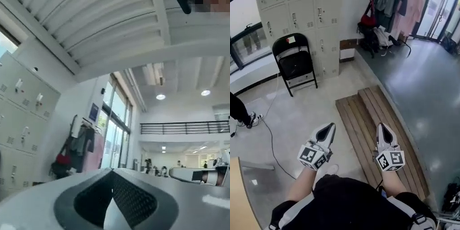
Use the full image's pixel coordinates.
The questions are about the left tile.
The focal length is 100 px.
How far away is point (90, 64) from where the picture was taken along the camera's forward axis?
6.757 ft

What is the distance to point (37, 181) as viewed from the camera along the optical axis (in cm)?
124.9

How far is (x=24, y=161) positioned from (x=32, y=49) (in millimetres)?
1797

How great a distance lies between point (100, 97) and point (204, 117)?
7.095m

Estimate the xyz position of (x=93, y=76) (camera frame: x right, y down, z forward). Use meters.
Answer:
(-0.472, -0.847, 2.112)

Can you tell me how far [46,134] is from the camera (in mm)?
1542

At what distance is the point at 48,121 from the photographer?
3.891 feet

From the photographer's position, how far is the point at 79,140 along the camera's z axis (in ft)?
6.037

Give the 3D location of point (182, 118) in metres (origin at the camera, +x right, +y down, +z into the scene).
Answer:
(4.747, 0.193, 6.428)

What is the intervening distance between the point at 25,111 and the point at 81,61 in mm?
1672

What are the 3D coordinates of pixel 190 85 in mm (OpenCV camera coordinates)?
(5521, -2155, 6352)

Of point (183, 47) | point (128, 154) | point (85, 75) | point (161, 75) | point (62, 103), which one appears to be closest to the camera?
point (183, 47)

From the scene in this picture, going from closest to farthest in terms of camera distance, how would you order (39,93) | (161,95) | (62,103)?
(39,93) < (62,103) < (161,95)

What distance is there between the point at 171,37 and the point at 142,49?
499mm

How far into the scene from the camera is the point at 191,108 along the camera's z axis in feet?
20.809

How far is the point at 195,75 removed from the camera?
17.949ft

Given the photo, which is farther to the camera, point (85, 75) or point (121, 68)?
point (85, 75)

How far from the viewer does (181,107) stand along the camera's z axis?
6.684 m

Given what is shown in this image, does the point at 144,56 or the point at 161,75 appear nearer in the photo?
the point at 144,56

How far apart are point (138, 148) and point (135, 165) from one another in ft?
4.238

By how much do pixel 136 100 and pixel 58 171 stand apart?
6.444 metres

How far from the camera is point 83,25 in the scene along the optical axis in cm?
134.2

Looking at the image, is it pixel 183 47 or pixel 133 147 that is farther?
pixel 133 147
